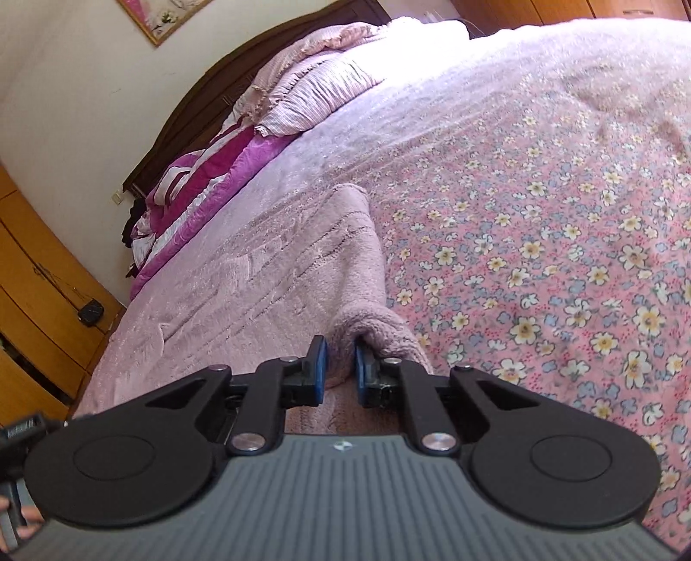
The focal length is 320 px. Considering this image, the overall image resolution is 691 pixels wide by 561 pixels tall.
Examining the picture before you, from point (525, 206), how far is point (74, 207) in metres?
2.89

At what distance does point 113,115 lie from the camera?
1627 mm

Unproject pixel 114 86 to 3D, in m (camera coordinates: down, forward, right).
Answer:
(-1.274, 1.521, -1.598)

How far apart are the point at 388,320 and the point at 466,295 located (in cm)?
4.7

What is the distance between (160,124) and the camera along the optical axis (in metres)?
1.75

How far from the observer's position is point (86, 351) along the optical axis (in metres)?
1.76

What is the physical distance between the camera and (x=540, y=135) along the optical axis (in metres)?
0.19

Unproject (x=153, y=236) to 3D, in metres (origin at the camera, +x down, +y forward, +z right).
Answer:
(-0.212, 1.778, -1.217)

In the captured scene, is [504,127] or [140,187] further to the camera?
[140,187]

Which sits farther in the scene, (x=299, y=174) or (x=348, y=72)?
(x=348, y=72)

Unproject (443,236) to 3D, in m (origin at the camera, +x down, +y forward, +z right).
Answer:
(-0.020, 0.181, 0.057)

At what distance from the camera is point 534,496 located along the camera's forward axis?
0.04 metres

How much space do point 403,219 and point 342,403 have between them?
14.3 cm

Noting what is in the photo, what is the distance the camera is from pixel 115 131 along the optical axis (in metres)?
1.69

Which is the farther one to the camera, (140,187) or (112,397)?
(140,187)

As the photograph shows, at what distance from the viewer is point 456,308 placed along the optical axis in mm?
139

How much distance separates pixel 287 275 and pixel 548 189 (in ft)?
0.62

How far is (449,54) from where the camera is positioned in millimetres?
756

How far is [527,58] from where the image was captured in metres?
0.34

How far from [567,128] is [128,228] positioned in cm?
239.3

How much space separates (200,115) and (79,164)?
3.659 ft

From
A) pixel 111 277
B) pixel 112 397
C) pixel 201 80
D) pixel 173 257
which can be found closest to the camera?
pixel 112 397

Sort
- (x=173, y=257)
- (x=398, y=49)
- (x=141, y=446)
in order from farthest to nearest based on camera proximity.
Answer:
(x=173, y=257), (x=398, y=49), (x=141, y=446)
